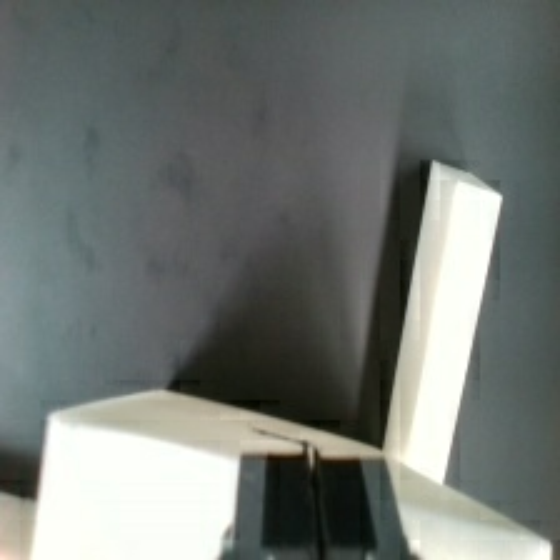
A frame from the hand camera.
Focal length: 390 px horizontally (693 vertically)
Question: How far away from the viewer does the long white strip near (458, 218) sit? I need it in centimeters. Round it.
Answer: 18 centimeters.

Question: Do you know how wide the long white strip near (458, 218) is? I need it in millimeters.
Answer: 33 millimeters.

